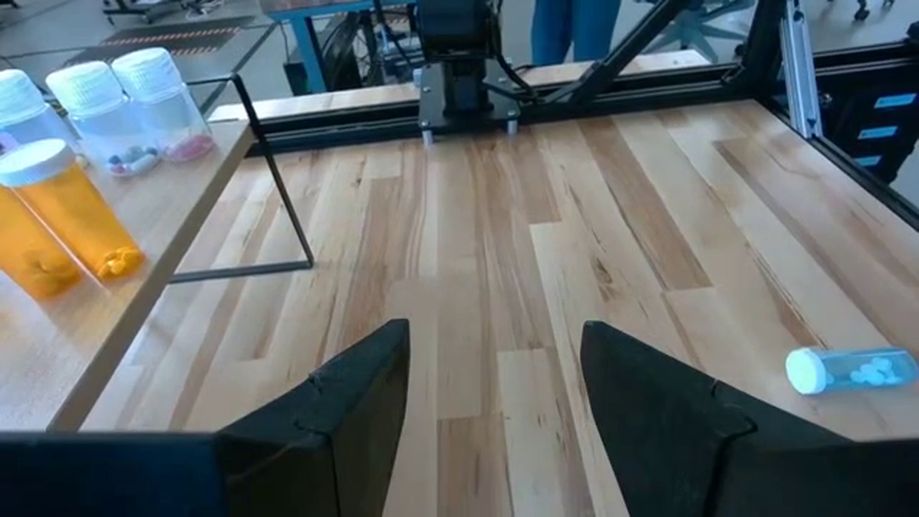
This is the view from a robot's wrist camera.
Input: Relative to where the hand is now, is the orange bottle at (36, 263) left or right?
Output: left
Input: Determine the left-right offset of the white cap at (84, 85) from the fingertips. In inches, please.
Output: left: 8.8
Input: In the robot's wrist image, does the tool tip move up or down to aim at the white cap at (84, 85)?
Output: up
